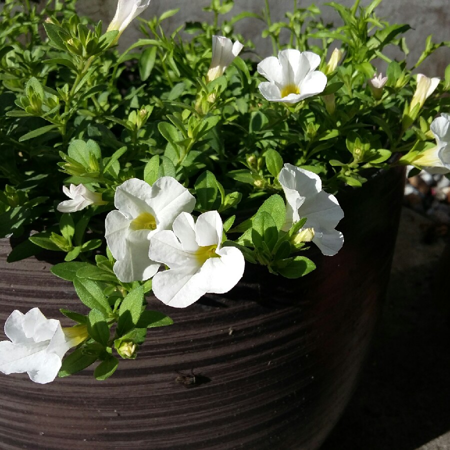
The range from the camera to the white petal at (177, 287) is 19.4 centimetres.
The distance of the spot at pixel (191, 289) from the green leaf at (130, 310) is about 2.3 centimetres.
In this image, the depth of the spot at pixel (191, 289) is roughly 19.5 centimetres.
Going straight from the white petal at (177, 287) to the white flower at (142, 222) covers 2.3 centimetres.
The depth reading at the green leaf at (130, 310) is 20.8 centimetres.
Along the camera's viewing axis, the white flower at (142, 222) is 20.6 centimetres out.
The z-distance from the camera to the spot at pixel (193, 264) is 19.8 centimetres.
